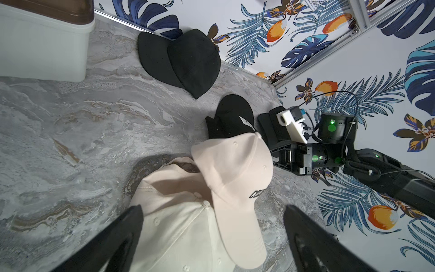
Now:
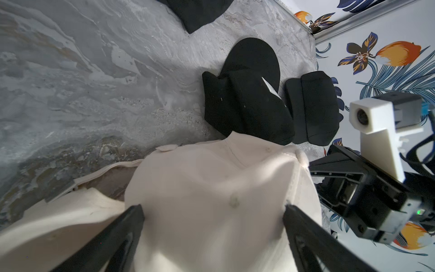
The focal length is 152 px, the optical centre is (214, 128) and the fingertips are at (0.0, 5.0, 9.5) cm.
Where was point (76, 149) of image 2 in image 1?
[152, 160]
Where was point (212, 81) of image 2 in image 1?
[210, 121]
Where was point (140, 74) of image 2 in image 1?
[175, 122]
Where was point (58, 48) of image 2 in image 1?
[143, 116]
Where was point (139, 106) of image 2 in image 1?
[176, 138]
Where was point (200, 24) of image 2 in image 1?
[201, 94]
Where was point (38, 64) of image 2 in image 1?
[137, 123]
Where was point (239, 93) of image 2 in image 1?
[225, 126]
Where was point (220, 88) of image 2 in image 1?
[215, 124]
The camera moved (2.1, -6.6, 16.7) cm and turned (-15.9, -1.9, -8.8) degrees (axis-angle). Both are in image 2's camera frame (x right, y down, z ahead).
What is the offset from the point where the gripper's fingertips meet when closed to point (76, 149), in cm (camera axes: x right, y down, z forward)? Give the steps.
Same point in image 1: (152, 160)
Lens distortion: small
With the camera's turn undone = (152, 160) rotated by (15.9, 1.9, 8.8) degrees = (158, 108)
Disparity in x = 158 − 76 = 82 px
Pixels from centre = 158 − 214 = -56 px
Depth = (focal length × move right − pixels from centre × move ahead) ÷ disparity = (152 × 2.1 − (-56) × 16.7) ÷ 82 = (319.2 − (-935.2)) ÷ 82 = 1254.4 ÷ 82 = 15.3 cm
Right of the camera ≈ -13.9 cm
Down from the camera ≈ 1.9 cm
From the fingertips = (right, down, depth) − fingertips = (-13.9, 1.9, 15.3) − (0.0, 5.0, 9.5) = (-13.9, -3.1, 5.8) cm
Would closing now pinch that exact spot? no
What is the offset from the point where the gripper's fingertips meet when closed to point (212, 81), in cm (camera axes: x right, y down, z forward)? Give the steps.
Same point in image 1: (210, 121)
Lens distortion: small
With the camera's turn undone = (210, 121) rotated by (15.9, 1.9, 8.8) degrees = (220, 77)
Disparity in x = 220 − 212 = 8 px, too small to triangulate
Depth by eye ≈ 23.5 cm
Right of the camera ≈ -0.2 cm
Down from the camera ≈ -6.9 cm
From the fingertips = (right, down, depth) − fingertips = (-0.2, -6.9, 23.5) − (0.0, 5.0, 9.5) = (-0.2, -11.9, 14.0) cm
Would closing now pinch that exact spot? no
